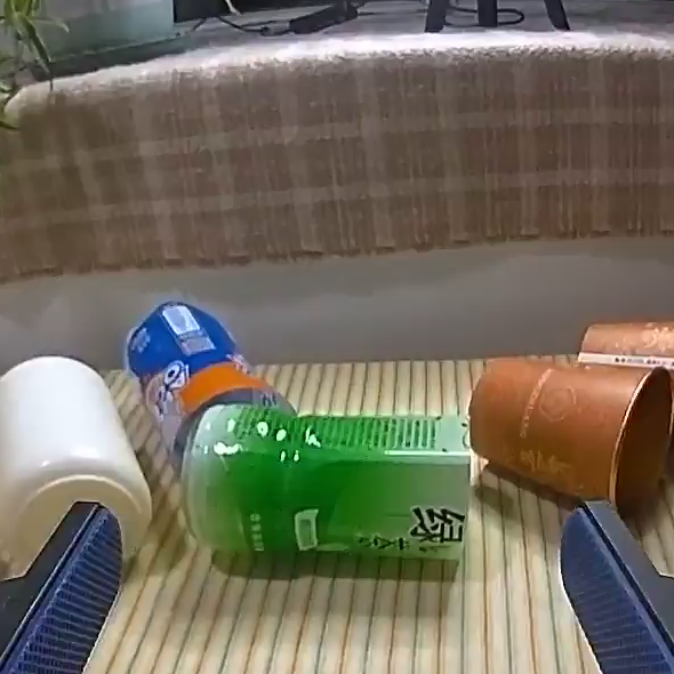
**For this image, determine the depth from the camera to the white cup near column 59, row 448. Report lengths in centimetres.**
26.8 cm

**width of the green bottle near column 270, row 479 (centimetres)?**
5.5 cm

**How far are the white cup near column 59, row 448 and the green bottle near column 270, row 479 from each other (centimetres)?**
8.7 cm

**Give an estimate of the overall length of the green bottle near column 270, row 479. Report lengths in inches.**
4.5 in

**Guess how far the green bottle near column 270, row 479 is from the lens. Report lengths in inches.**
10.6 in

